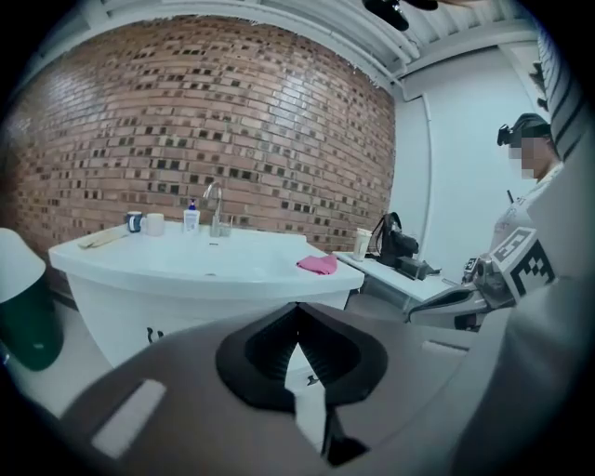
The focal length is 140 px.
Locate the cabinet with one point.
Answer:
(116, 316)

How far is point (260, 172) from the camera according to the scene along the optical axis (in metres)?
0.713

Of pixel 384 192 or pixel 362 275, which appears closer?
pixel 362 275

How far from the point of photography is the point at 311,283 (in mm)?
360

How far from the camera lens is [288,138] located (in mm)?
725

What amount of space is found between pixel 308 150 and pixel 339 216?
49.8 centimetres

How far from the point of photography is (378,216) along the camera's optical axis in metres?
1.174

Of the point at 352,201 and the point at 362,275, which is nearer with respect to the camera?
the point at 362,275

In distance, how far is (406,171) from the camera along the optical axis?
3.393 feet

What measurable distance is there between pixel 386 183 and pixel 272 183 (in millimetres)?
1056

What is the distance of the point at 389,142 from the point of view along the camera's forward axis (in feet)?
3.489

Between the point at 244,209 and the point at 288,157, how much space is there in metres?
0.391

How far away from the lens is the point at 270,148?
2.291 feet

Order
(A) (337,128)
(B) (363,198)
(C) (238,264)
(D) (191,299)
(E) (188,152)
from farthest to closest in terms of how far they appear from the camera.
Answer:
(B) (363,198) > (A) (337,128) > (E) (188,152) > (C) (238,264) > (D) (191,299)

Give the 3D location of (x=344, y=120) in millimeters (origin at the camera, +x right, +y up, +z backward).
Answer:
(349, 855, -835)

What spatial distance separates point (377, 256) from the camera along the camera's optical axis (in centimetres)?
89.0

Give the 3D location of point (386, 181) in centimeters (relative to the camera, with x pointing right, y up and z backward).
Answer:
(82.7, 50.5, -113.0)

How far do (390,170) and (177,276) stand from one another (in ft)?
5.340
